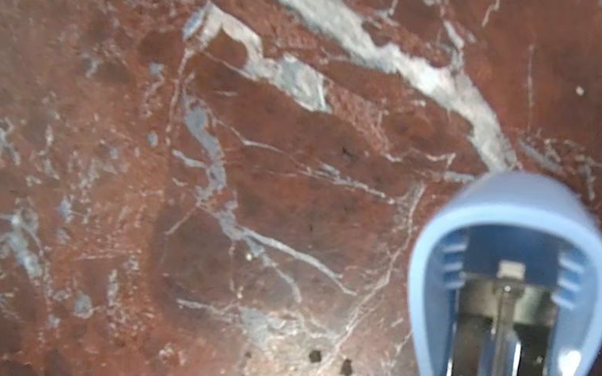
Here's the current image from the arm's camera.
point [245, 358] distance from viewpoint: 13 cm.
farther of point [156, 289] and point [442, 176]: Point [156, 289].
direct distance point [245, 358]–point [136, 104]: 6 cm.
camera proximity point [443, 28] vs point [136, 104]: Point [443, 28].
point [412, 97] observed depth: 12 cm.
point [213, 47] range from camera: 14 cm.
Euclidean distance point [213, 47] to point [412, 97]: 5 cm.
